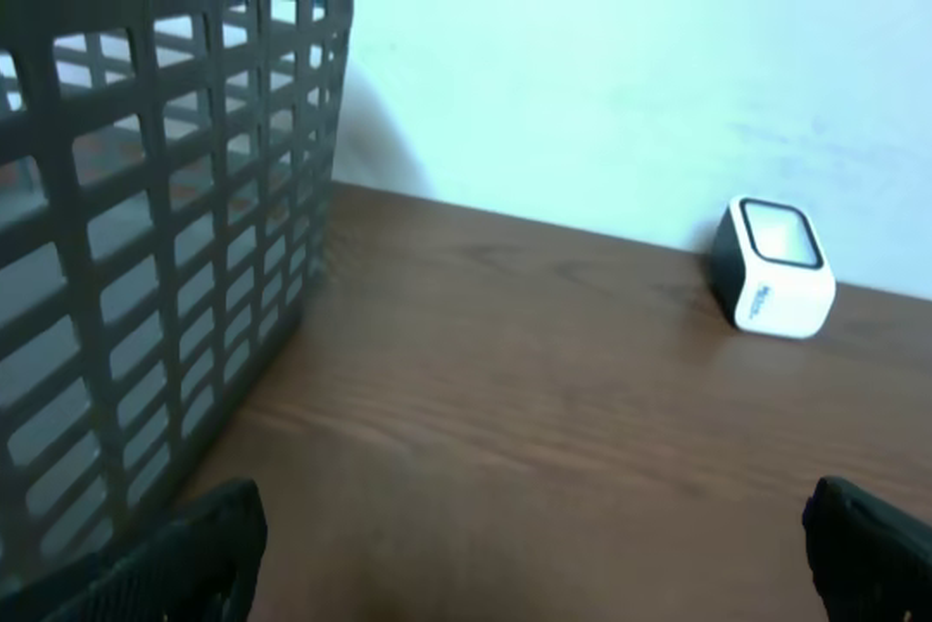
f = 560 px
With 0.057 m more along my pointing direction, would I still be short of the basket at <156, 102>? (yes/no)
yes

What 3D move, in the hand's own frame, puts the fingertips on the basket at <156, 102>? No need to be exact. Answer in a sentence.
Shift 4 in to the left, 2 in up and 4 in forward.

